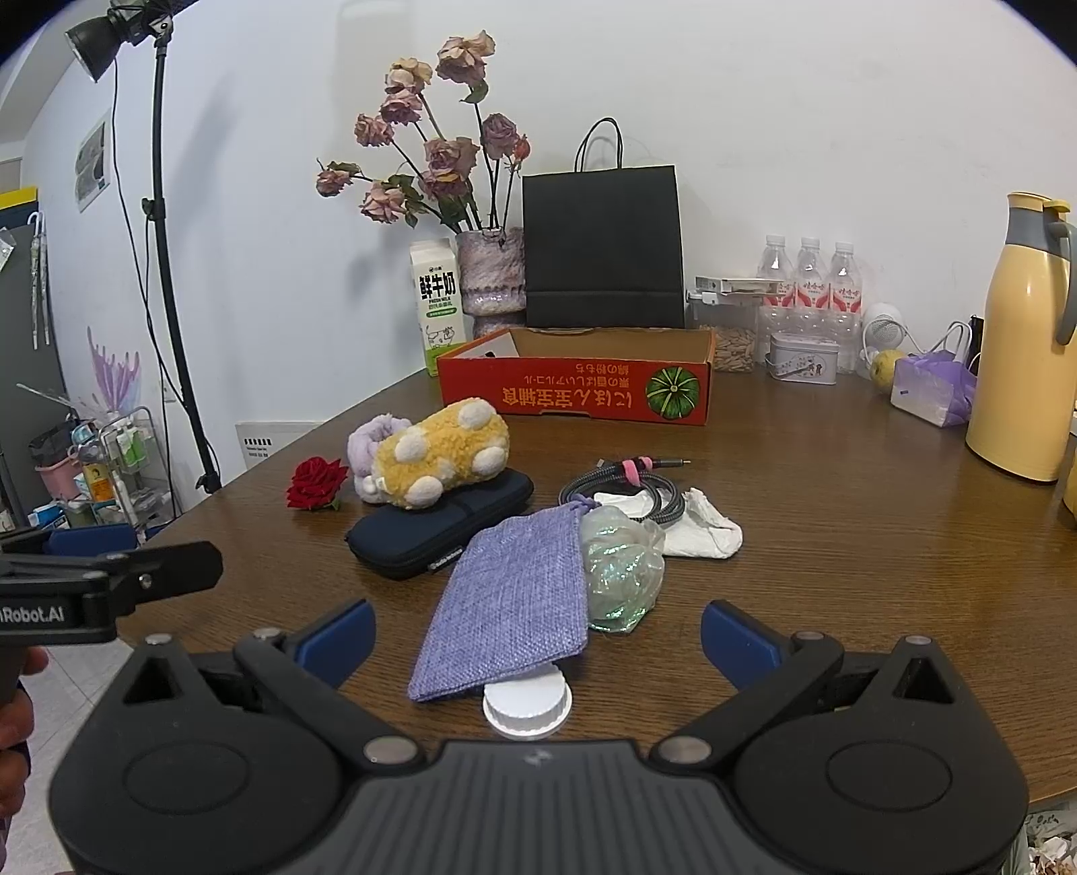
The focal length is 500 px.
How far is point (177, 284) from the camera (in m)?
1.141
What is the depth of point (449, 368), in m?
0.594
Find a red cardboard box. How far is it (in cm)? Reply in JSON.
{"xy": [641, 375], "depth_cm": 51.9}
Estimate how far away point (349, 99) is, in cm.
78.0
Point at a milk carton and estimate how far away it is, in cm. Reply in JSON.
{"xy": [435, 271], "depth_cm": 75.5}
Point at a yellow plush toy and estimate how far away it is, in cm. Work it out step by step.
Location: (462, 445)
Edges: (417, 424), (447, 490)
Apparent size = sqrt((447 - 417)**2 + (490 - 424)**2) = 72 px
Physical size ~ 5.0 cm
Depth = focal length * physical size / apparent size = 500 * 5.0 / 72 = 34.7 cm
